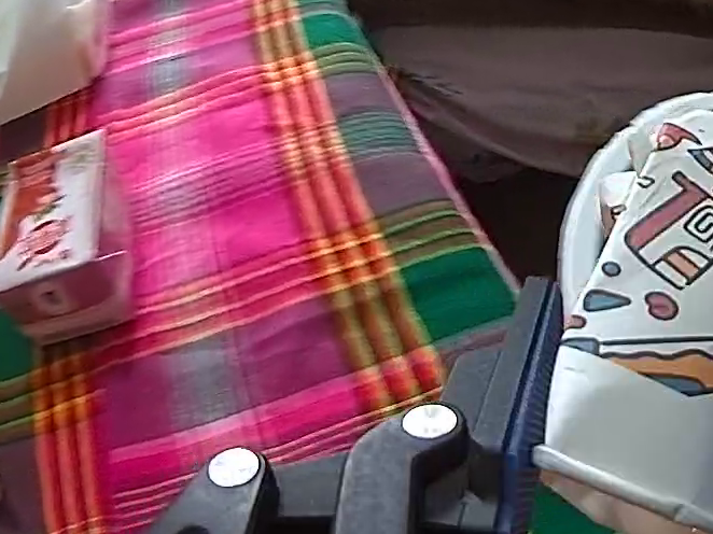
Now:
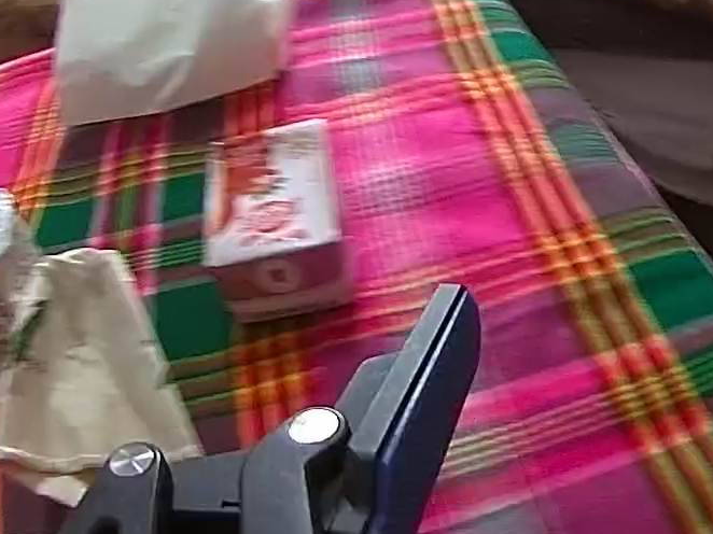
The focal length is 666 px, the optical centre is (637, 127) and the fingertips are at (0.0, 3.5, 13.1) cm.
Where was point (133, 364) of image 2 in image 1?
out of view
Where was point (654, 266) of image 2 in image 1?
[432, 267]
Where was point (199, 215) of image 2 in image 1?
out of view
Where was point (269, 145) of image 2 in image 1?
[56, 161]
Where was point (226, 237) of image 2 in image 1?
[8, 261]
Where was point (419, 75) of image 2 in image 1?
[225, 70]
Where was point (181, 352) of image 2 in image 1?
out of view
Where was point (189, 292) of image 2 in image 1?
out of view
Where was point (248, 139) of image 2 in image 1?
[42, 155]
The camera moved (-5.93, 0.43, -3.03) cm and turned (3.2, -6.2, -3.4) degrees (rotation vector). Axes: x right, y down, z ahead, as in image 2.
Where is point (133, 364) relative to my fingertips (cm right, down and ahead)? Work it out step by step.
Same point in image 1: out of view, so can't triangulate
Depth by eye ≈ 16.6 cm
Right of the camera ≈ -17.0 cm
Down from the camera ≈ 8.0 cm
From the fingertips = (right, down, depth) - fingertips = (-17.0, 8.0, 16.6) - (0.0, 3.5, 13.1) = (-17.0, 4.5, 3.5) cm
Would the fingertips close on that exact spot? no
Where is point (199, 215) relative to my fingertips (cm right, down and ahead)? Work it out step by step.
Same point in image 1: out of view, so can't triangulate
Depth by eye ≈ 24.7 cm
Right of the camera ≈ -19.4 cm
Down from the camera ≈ 3.9 cm
From the fingertips = (right, down, depth) - fingertips = (-19.4, 3.9, 24.7) - (0.0, 3.5, 13.1) = (-19.4, 0.4, 11.6) cm
Would the fingertips close on that exact spot? no
